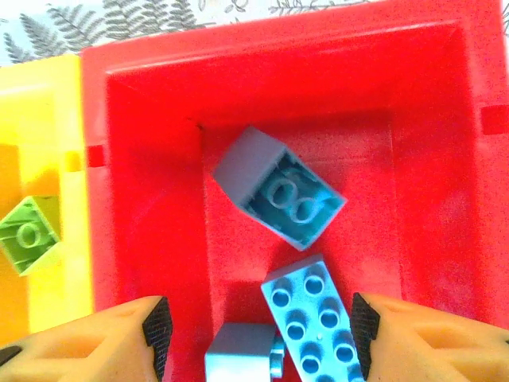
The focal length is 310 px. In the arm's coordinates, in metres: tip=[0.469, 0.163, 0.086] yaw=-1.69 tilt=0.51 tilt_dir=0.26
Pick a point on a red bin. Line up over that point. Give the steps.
Red bin: pixel (144, 159)
Where the gripper would land: (282, 270)
Error right in the image ~ -0.043 m
Error up in the image ~ 0.048 m
Image right, in the arm's axes = (cos(yaw), sin(yaw)) = (cos(-1.69), sin(-1.69)) = (-0.119, -0.993)
Image up, in the arm's axes = (-sin(yaw), cos(yaw)) = (0.993, -0.119)
Move = error right * image right + error up * image up = -0.043 * (-0.119, -0.993) + 0.048 * (0.993, -0.119) = (0.053, 0.037) m
Goal = tip + move = (0.469, 0.163) + (0.053, 0.037) = (0.522, 0.200) m
Length of the move = sqrt(0.053**2 + 0.037**2) = 0.065 m
Lined up already (within 0.02 m)? 0.065 >= 0.02, so no
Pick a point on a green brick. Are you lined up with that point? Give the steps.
Green brick: pixel (28, 234)
Where the gripper would land: (282, 270)
Error right in the image ~ -0.137 m
Error up in the image ~ 0.017 m
Image right, in the arm's axes = (cos(yaw), sin(yaw)) = (cos(-1.69), sin(-1.69)) = (-0.119, -0.993)
Image up, in the arm's axes = (-sin(yaw), cos(yaw)) = (0.993, -0.119)
Move = error right * image right + error up * image up = -0.137 * (-0.119, -0.993) + 0.017 * (0.993, -0.119) = (0.033, 0.134) m
Goal = tip + move = (0.469, 0.163) + (0.033, 0.134) = (0.502, 0.297) m
Length of the move = sqrt(0.033**2 + 0.134**2) = 0.138 m
Lined up (within 0.02 m)? 0.138 >= 0.02, so no
